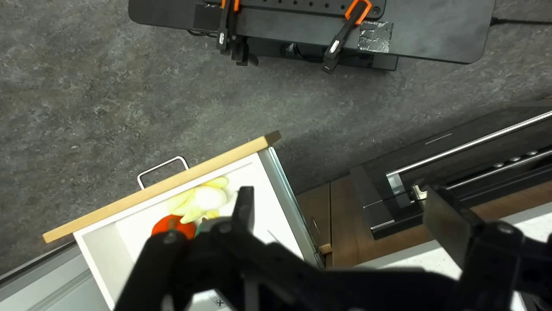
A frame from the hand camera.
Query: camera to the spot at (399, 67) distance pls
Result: 119.6 centimeters
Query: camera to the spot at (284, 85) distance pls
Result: 128.2 centimeters
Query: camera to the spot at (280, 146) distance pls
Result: 132.7 centimeters
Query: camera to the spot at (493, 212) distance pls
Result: 47.7 centimeters
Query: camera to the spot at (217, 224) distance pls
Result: 11.7 centimeters
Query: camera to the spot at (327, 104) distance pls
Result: 126.2 centimeters
